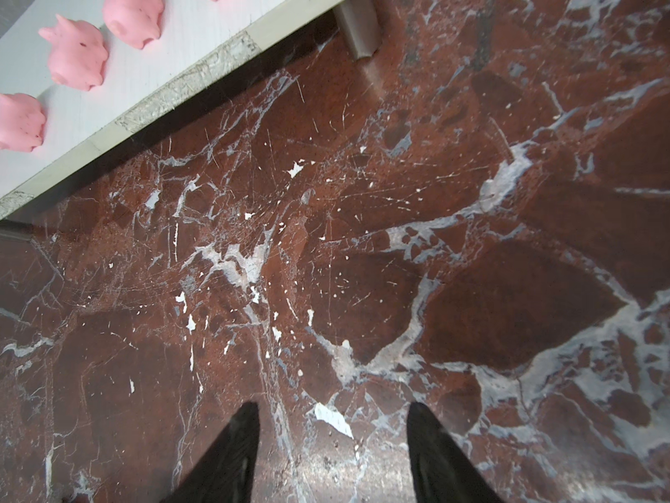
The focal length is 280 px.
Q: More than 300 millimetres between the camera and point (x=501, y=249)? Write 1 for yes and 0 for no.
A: 0
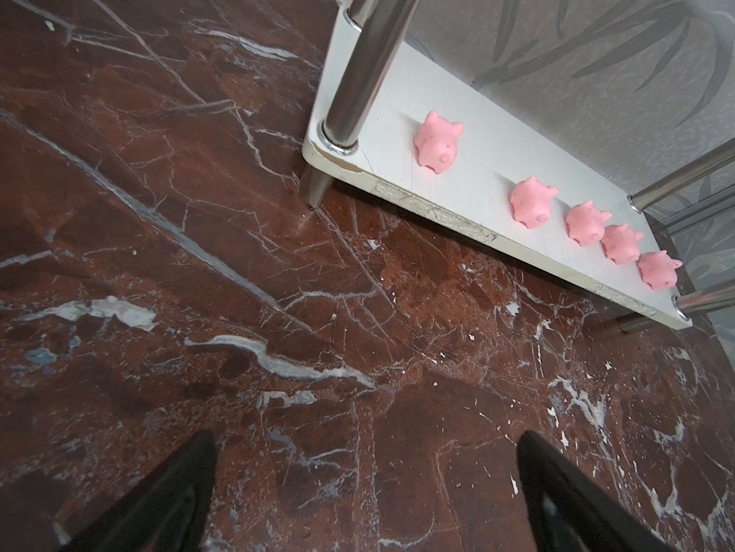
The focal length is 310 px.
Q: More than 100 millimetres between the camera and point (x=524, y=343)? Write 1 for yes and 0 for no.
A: 1
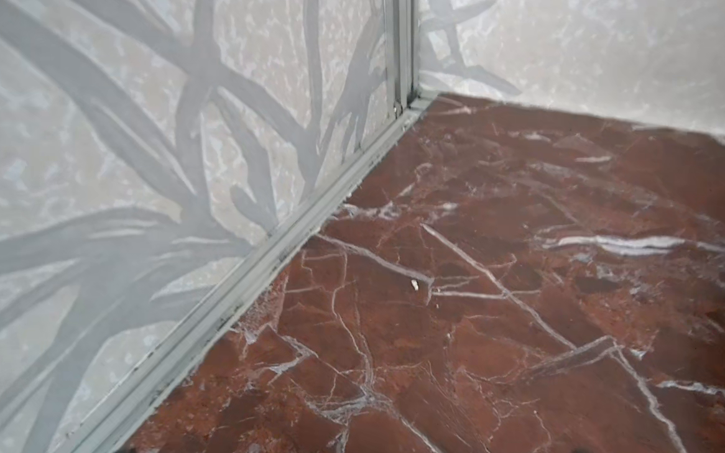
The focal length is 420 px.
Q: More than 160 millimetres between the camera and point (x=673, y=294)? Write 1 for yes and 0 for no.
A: 1
